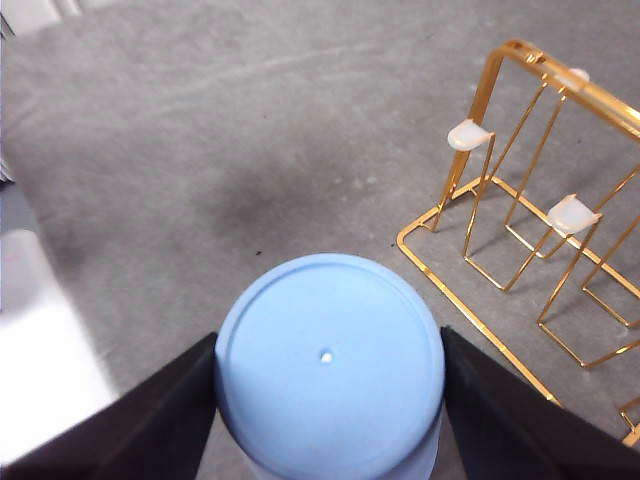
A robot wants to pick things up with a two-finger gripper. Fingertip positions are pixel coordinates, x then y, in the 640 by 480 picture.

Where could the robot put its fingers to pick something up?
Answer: [[443, 144], [495, 174]]

